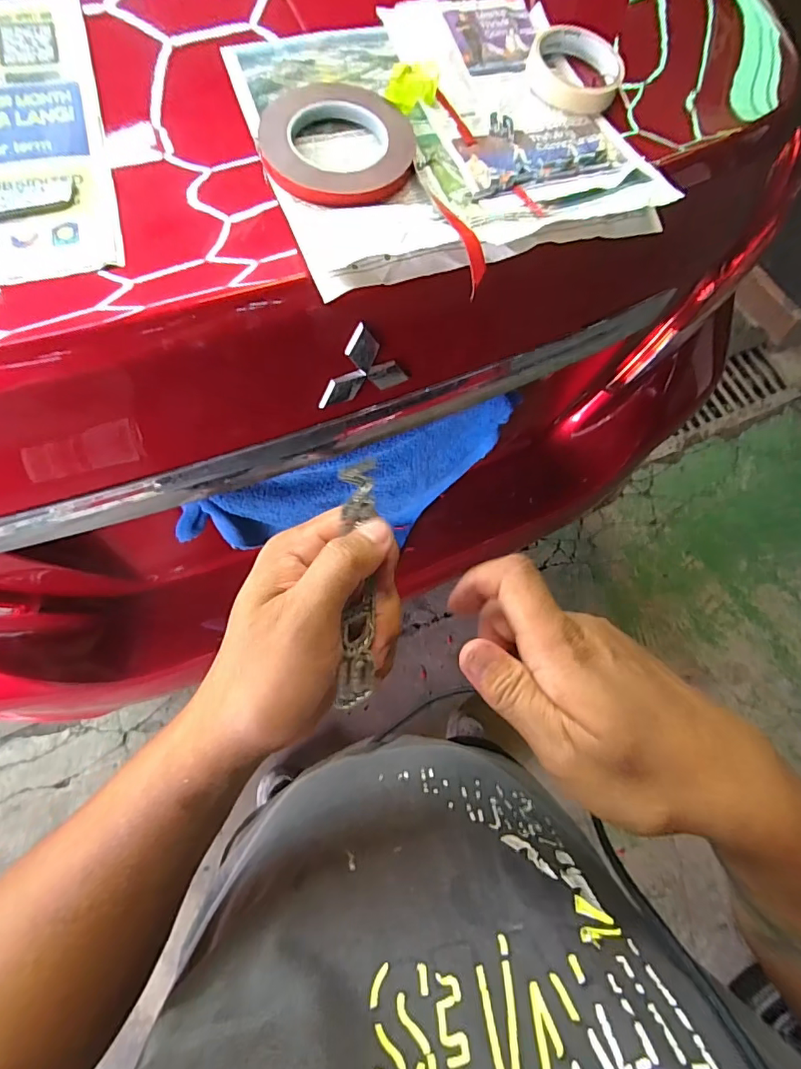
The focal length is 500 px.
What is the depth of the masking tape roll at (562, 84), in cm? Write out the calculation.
Edges: (525, 70), (625, 70)
True size ≈ 9.3 cm
Size in pixels = 625 - 525 = 100 px
Distance from the camera = focal length * true size / size in pixels = 500 * 9.3 / 100 = 46.5 cm
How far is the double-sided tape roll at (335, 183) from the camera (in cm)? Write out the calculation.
Edges: (256, 143), (416, 143)
True size ≈ 13.1 cm
Size in pixels = 416 - 256 = 160 px
Distance from the camera = focal length * true size / size in pixels = 500 * 13.1 / 160 = 40.9 cm
